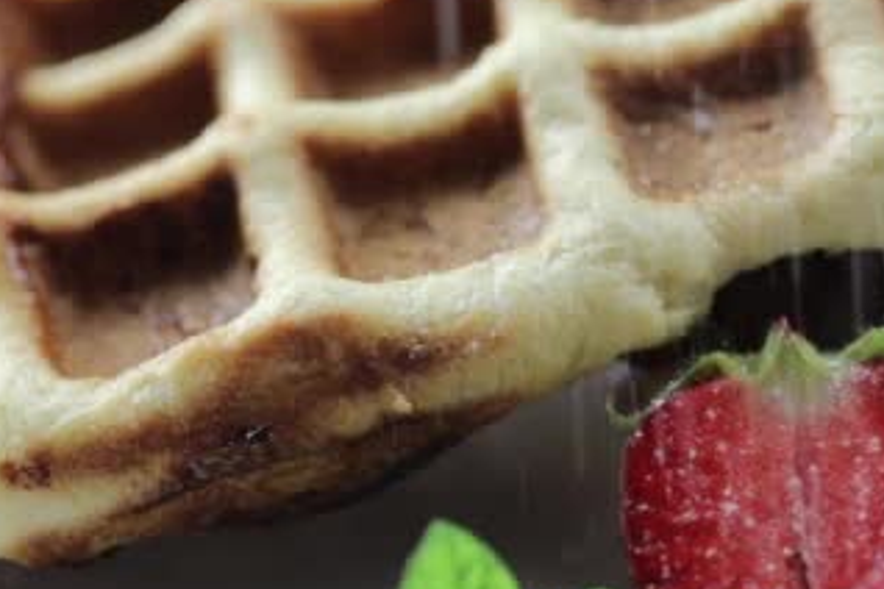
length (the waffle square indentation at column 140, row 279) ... 1.9 centimeters
